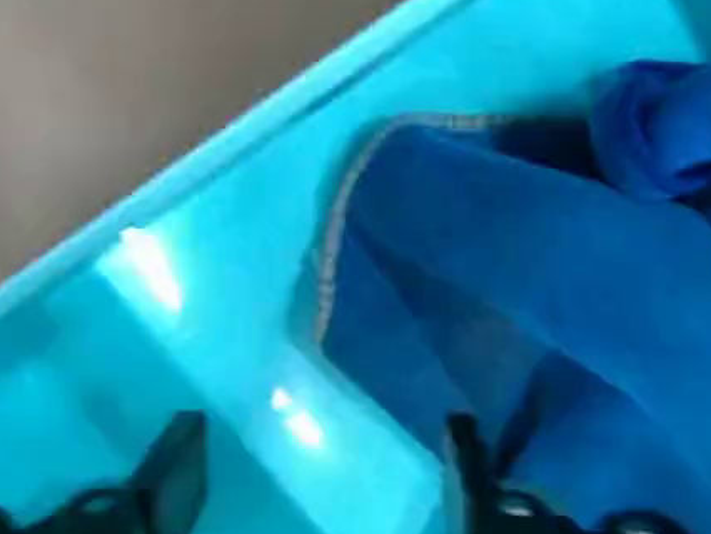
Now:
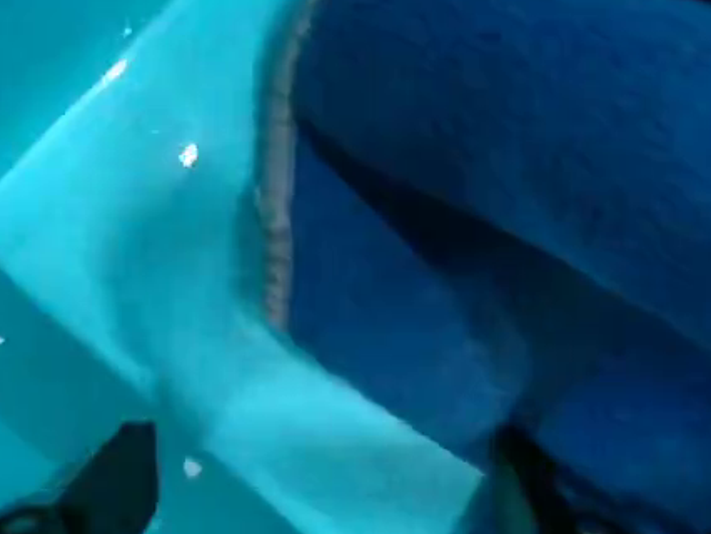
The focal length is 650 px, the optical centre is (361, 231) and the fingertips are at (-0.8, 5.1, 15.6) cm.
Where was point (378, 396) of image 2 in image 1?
[375, 393]
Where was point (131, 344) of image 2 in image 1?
[201, 354]
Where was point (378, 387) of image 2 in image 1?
[376, 387]
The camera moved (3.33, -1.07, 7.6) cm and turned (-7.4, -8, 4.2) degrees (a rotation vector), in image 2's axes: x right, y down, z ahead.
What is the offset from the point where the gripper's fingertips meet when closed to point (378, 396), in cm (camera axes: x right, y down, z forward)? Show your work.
Same point in image 1: (375, 393)
Lens distortion: small
With the camera's turn undone = (375, 393) rotated by (7.4, 8, -4.2) degrees = (474, 303)
Parallax in x = 474 - 378 = 96 px
Pixels from centre = 474 - 361 = 113 px
Depth = (focal length * move right - pixels from centre * move ahead) / parallax = (650 * 3.33 - 113 * 7.6) / 96 = (2164.5 - 858.8) / 96 = 1305.7 / 96 = 13.6 cm
Right of the camera = (x - centre x) * depth / focal length = (378 - 361) * 13.6 / 650 = 0.4 cm
Down from the camera = (y - centre y) * depth / focal length = (396 - 231) * 13.6 / 650 = 3.5 cm
Offset = (right, down, depth) - fingertips = (0.4, 3.5, 13.6) - (-0.8, 5.1, 15.6) = (1.2, -1.6, -2.0) cm
Would the fingertips close on that exact spot? no
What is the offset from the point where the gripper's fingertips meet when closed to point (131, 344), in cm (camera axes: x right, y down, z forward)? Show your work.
Same point in image 1: (201, 354)
Lens distortion: small
With the camera's turn undone = (201, 354) rotated by (7.4, 8, -4.2) degrees = (302, 274)
Parallax in x = 302 - 131 = 171 px
Pixels from centre = 302 - 361 = -59 px
Depth = (focal length * move right - pixels from centre * move ahead) / parallax = (650 * 3.33 - (-59) * 7.6) / 171 = (2164.5 - (-448.4)) / 171 = 2612.9 / 171 = 15.3 cm
Right of the camera = (x - centre x) * depth / focal length = (131 - 361) * 15.3 / 650 = -5.4 cm
Down from the camera = (y - centre y) * depth / focal length = (344 - 231) * 15.3 / 650 = 2.7 cm
Offset = (right, down, depth) - fingertips = (-5.4, 2.7, 15.3) - (-0.8, 5.1, 15.6) = (-4.6, -2.4, -0.3) cm
Would the fingertips close on that exact spot? no
